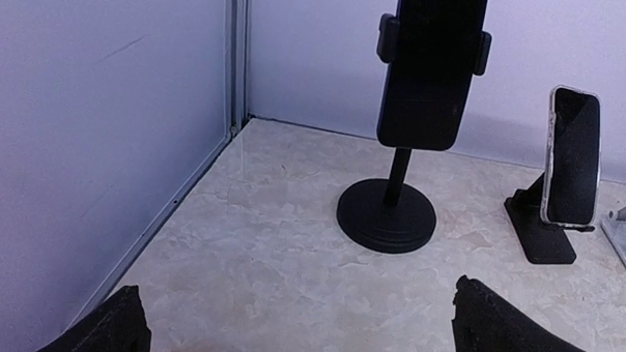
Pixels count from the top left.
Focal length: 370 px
To aim straight at the dark phone seen at (x=440, y=4), how far up or down in the gripper's frame should the gripper travel? A rough figure will do. Spell it out.
sixty millimetres up
Is the stand seen at (x=546, y=245) less than 200 millimetres away from the gripper tips or not?
no
Would a move to the left bring the gripper in line with the dark phone seen at (x=440, y=4)?
no
For this image, determine the depth of the dark phone seen at (x=440, y=4). A rough figure will do. Spell it out.
two hundred forty-five millimetres
